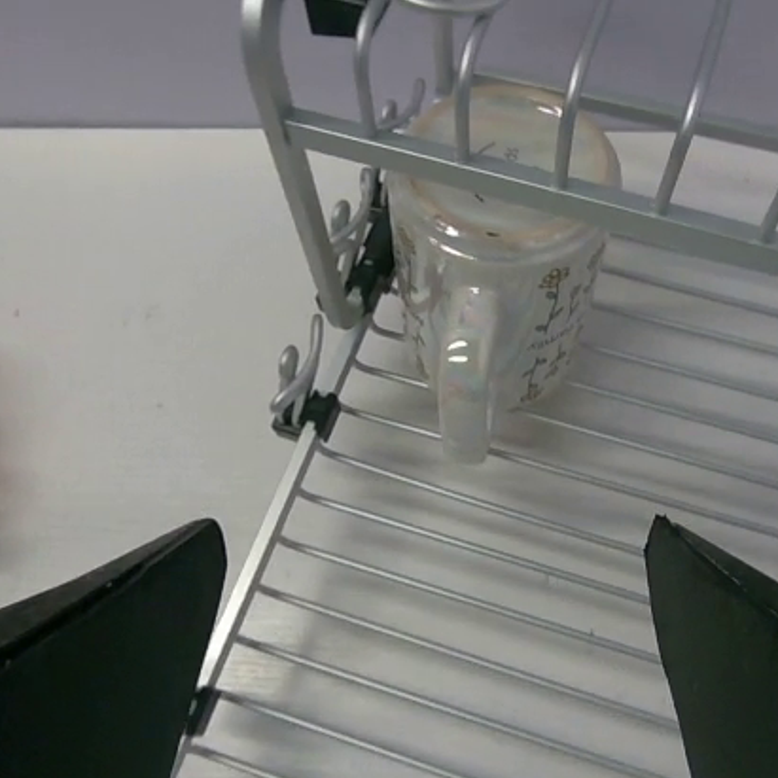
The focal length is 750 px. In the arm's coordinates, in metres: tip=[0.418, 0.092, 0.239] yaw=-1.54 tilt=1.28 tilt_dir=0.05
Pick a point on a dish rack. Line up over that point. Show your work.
Dish rack: at (436, 720)
Spot straight below the gripper: (471, 670)
Gap right in the picture ≈ -0.017 m
Gap up in the picture ≈ -0.023 m
Picture right, in the arm's axes = (cos(yaw), sin(yaw)) = (cos(-1.54), sin(-1.54)) = (0.031, -1.000)
Picture up, in the arm's axes = (-sin(yaw), cos(yaw)) = (1.000, 0.031)
Move = gap right · picture right + gap up · picture up = -0.017 · (0.031, -1.000) + (-0.023) · (1.000, 0.031) = (-0.024, 0.016) m
Target = tip + move = (0.418, 0.092) + (-0.024, 0.016) = (0.394, 0.108) m
Distance to move = √((-0.024)² + 0.016²) = 0.029 m
Lined up to begin with (within 0.02 m)? 0.029 ≥ 0.02, so no
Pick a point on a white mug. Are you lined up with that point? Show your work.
White mug: at (495, 275)
Spot straight below the gripper: (471, 670)
Gap right in the picture ≈ 0.014 m
Gap up in the picture ≈ 0.119 m
Picture right, in the arm's axes = (cos(yaw), sin(yaw)) = (cos(-1.54), sin(-1.54)) = (0.031, -1.000)
Picture up, in the arm's axes = (-sin(yaw), cos(yaw)) = (1.000, 0.031)
Move = gap right · picture right + gap up · picture up = 0.014 · (0.031, -1.000) + 0.119 · (1.000, 0.031) = (0.119, -0.010) m
Target = tip + move = (0.418, 0.092) + (0.119, -0.010) = (0.537, 0.082) m
Distance to move = √(0.119² + (-0.010)²) = 0.119 m
Lined up (within 0.02 m)? 0.119 ≥ 0.02, so no
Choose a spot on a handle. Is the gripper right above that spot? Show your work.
Handle: at (474, 322)
Spot straight below the gripper: (471, 670)
Gap right in the picture ≈ 0.006 m
Gap up in the picture ≈ 0.106 m
Picture right, in the arm's axes = (cos(yaw), sin(yaw)) = (cos(-1.54), sin(-1.54)) = (0.031, -1.000)
Picture up, in the arm's axes = (-sin(yaw), cos(yaw)) = (1.000, 0.031)
Move = gap right · picture right + gap up · picture up = 0.006 · (0.031, -1.000) + 0.106 · (1.000, 0.031) = (0.106, -0.003) m
Target = tip + move = (0.418, 0.092) + (0.106, -0.003) = (0.524, 0.089) m
Distance to move = √(0.106² + (-0.003)²) = 0.106 m
Lined up (within 0.02 m)? 0.106 ≥ 0.02, so no
